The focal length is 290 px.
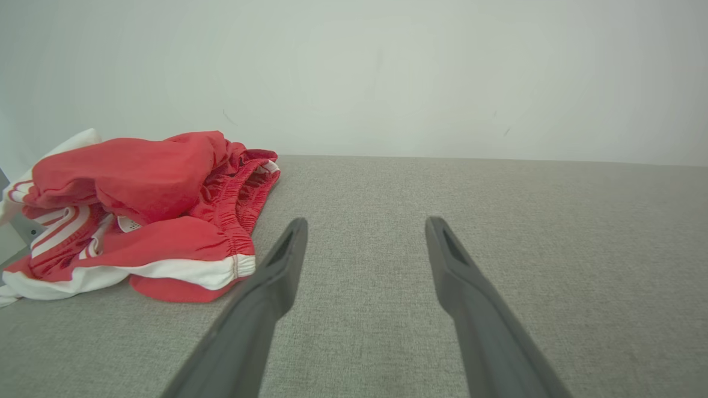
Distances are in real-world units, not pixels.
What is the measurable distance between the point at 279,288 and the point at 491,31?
0.617 meters

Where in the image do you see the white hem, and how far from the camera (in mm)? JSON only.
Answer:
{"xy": [188, 270], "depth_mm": 207}

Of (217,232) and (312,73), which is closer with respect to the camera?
(217,232)

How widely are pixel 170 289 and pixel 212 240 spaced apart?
0.054 meters

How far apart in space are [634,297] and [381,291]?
19.1 cm

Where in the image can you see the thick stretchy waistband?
[242, 194]

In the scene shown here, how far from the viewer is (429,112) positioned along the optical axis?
23.87 inches

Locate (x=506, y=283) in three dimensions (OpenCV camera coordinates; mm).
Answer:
(120, 66, 219)

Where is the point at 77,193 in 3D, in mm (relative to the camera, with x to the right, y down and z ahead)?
(-201, -4, 209)

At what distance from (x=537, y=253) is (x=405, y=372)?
0.527 feet

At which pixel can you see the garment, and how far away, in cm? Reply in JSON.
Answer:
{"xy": [140, 187], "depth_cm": 22.5}

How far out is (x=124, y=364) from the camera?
18.4cm

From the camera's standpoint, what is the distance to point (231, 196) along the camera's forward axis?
304 mm

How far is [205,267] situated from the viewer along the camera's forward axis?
0.208m

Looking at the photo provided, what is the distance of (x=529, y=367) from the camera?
0.052 m

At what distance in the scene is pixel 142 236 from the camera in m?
0.220

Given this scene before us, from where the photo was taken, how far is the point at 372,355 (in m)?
0.182

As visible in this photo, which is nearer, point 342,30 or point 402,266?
point 402,266

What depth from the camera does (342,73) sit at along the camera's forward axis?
1.918 feet

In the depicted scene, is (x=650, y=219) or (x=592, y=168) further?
(x=592, y=168)
